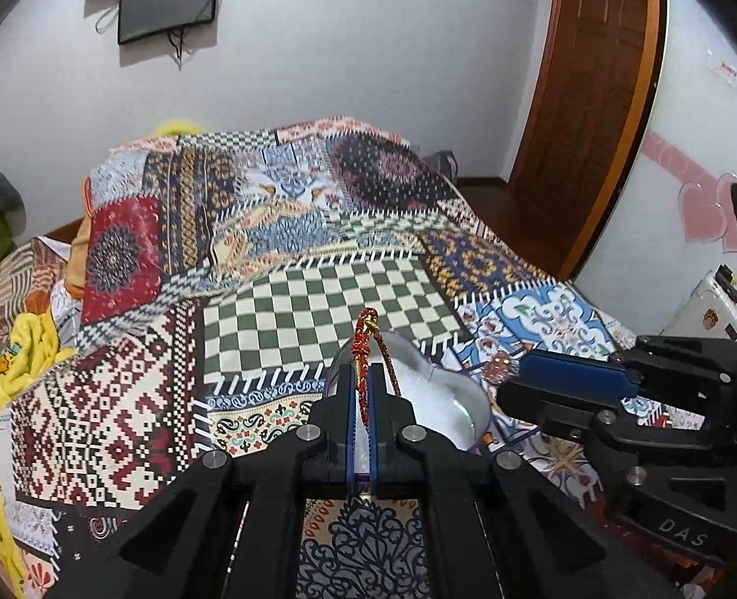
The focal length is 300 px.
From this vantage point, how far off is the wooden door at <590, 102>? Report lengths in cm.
About 111.7 cm.
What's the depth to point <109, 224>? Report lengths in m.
Estimated at 0.357 m.
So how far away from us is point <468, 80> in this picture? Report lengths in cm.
134.6 cm from the camera.
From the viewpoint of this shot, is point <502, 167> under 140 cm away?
No.
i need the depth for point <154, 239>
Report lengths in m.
0.387 m from the camera.
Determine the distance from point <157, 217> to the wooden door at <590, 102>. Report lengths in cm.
That's roughly 205.3 cm.
